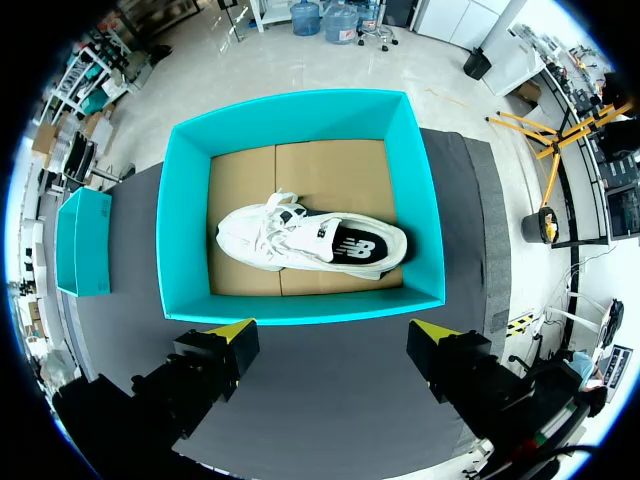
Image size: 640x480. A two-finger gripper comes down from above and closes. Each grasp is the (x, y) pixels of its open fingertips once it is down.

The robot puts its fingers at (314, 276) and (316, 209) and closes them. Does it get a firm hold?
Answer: Yes

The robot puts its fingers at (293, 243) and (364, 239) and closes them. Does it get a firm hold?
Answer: No

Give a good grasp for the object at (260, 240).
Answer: [[314, 208], [314, 277]]

